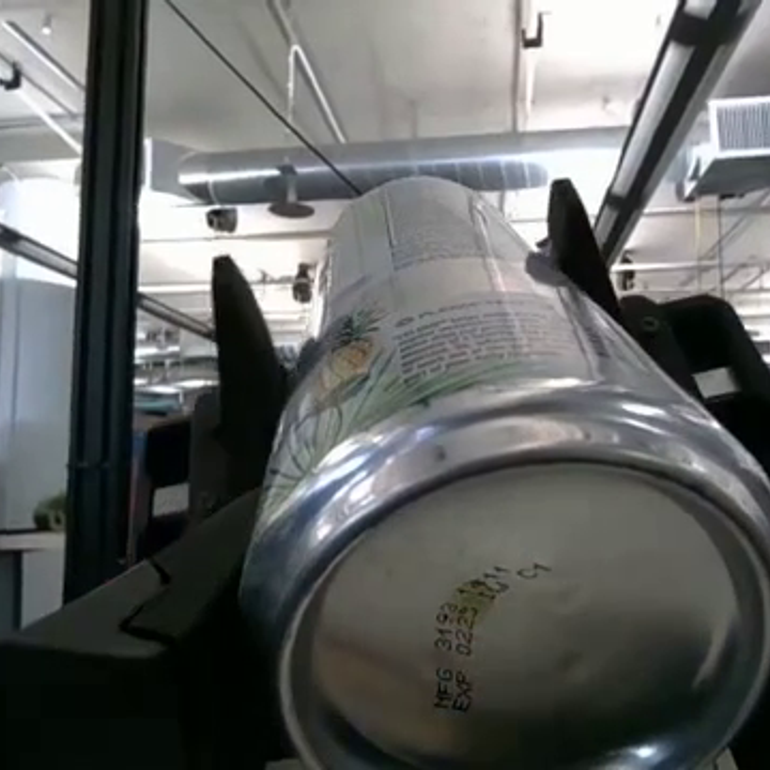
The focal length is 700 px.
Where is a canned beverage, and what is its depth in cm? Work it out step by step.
Pixel: (514, 576)
Opposite edges: (270, 473), (762, 473)
Size in the image = 762 − 270 = 492 px
True size ≈ 5.1 cm
Depth = focal length × true size ÷ size in the image = 700 × 5.1 ÷ 492 = 7.3 cm
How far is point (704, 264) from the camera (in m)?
4.648
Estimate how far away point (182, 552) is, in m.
0.076
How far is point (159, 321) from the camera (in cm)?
470.7
